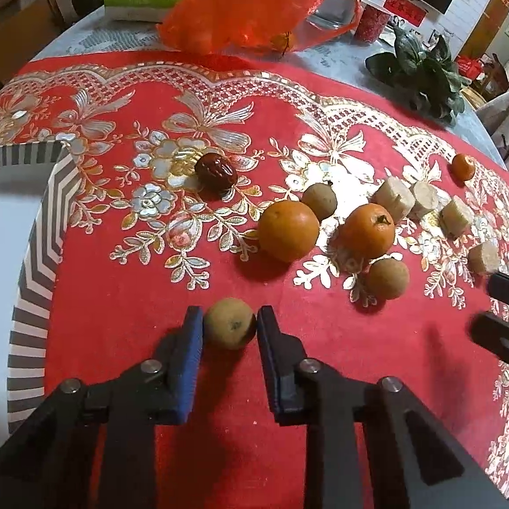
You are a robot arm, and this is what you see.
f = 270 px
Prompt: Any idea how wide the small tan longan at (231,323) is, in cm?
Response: approximately 2.2 centimetres

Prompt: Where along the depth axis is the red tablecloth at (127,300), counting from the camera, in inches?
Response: approximately 5.4 inches

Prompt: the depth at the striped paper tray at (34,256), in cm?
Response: approximately 10.9 centimetres

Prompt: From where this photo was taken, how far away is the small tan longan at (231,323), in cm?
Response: approximately 11.3 centimetres

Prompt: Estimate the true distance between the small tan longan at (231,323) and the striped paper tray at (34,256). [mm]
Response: approximately 102 millimetres

